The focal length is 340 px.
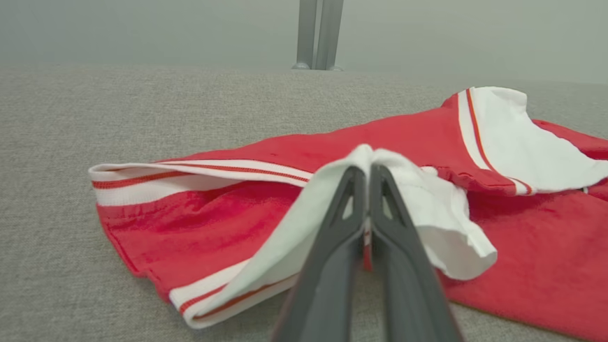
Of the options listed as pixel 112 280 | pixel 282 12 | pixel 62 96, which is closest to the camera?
pixel 112 280

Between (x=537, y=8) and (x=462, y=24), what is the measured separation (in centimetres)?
18.8

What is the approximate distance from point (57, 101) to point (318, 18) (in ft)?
1.600

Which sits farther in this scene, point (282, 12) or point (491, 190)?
point (282, 12)

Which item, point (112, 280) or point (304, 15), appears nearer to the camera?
point (112, 280)

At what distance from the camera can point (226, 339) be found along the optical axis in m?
0.154

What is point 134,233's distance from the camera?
173 millimetres

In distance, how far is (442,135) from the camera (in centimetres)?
24.6

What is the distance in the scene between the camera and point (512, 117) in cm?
27.2

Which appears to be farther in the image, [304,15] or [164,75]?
[304,15]

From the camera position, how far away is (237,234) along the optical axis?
174 millimetres

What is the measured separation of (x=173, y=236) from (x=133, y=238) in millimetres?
18

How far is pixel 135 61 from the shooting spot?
652mm

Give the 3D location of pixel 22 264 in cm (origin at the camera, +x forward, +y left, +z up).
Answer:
(17.6, 13.1, -4.4)

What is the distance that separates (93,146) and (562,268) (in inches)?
11.81

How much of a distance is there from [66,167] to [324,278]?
219 millimetres

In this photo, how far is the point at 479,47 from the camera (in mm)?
727

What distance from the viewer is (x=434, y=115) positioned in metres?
0.271

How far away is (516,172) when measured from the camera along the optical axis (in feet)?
0.703

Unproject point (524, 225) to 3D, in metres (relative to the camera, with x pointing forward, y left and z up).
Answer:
(0.198, -0.139, -0.035)

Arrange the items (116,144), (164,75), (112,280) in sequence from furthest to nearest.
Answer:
(164,75), (116,144), (112,280)

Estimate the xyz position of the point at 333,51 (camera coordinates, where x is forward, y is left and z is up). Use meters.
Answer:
(0.688, -0.061, 0.245)

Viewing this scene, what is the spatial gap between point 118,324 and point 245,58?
1.958 feet
